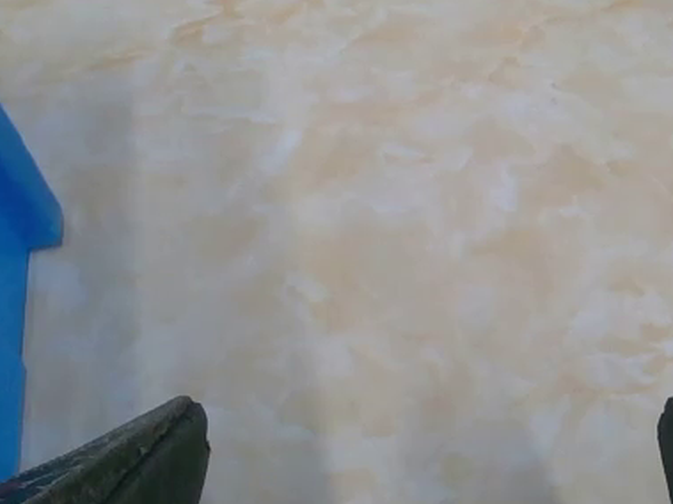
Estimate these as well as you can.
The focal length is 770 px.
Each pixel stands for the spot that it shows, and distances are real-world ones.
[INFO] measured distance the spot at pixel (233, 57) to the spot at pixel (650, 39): 6.7 inches.
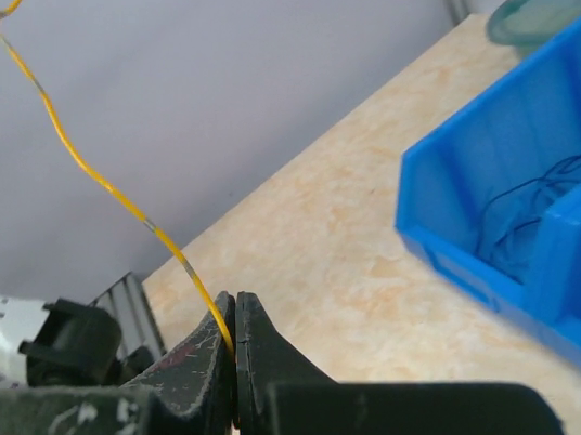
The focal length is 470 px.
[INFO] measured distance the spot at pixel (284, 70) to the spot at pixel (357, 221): 12.9 inches.
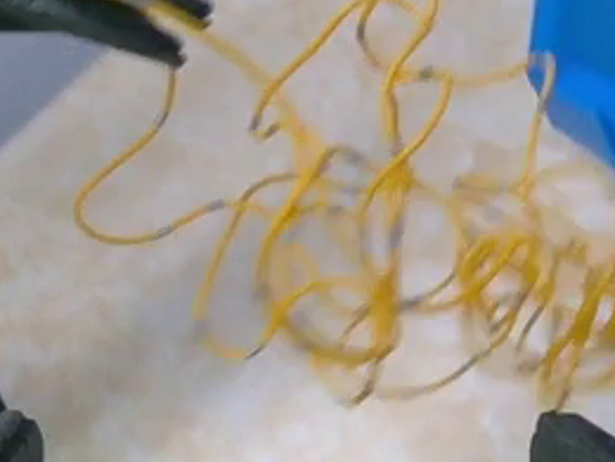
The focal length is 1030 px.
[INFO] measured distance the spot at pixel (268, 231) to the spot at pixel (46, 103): 12.0 inches.
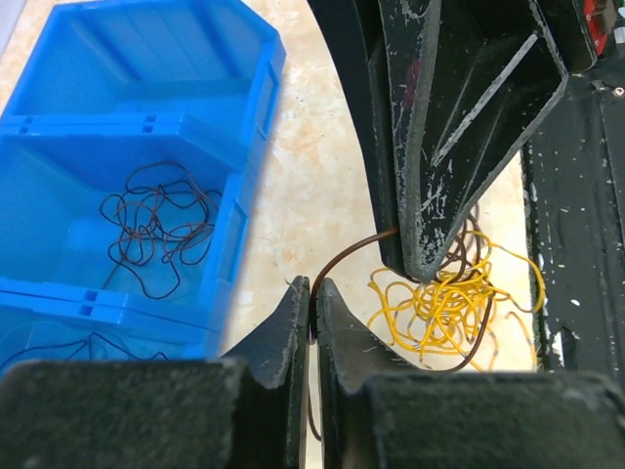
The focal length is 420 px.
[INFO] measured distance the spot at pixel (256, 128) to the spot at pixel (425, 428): 15.4 inches.
